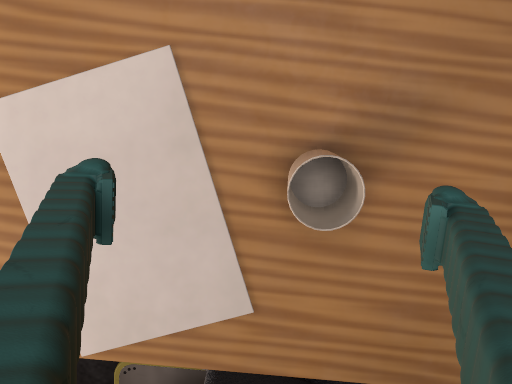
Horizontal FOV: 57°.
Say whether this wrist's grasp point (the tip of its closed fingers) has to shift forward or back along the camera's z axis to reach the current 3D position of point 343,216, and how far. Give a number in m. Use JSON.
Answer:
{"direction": "forward", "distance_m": 0.236}

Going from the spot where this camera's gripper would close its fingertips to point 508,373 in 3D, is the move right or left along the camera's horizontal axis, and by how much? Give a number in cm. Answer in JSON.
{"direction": "right", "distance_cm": 4.7}

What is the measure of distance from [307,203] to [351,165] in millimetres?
113

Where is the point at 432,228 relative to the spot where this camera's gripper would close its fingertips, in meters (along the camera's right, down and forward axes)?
(0.089, 0.010, -0.042)

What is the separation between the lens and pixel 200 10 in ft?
1.844

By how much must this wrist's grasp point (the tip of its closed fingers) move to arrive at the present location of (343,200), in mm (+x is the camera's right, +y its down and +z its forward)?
(99, 0, 276)

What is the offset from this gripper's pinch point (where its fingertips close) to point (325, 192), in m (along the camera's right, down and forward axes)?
(0.080, -0.010, 0.295)

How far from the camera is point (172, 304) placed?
0.636 metres

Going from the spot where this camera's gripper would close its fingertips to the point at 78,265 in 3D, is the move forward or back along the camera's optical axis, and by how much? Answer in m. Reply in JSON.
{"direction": "back", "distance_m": 0.151}

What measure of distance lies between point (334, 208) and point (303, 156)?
7.7 centimetres

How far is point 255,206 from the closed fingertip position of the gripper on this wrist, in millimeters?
306

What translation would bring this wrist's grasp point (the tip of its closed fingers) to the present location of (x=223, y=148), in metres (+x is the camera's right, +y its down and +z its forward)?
(-0.049, -0.065, 0.292)

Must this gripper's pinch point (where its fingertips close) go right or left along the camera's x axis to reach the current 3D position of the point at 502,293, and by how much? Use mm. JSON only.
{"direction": "right", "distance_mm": 68}

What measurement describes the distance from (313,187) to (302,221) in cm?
9.1

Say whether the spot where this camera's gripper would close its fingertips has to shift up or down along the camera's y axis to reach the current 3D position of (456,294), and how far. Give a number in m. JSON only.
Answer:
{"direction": "down", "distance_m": 0.029}

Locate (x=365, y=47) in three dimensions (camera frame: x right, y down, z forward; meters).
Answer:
(0.131, -0.172, 0.565)

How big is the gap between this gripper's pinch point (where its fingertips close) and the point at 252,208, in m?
0.307

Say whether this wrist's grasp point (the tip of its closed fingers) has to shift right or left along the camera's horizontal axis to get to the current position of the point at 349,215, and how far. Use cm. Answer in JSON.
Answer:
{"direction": "right", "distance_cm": 9.6}

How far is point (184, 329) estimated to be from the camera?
2.111ft

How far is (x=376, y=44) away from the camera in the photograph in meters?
0.564
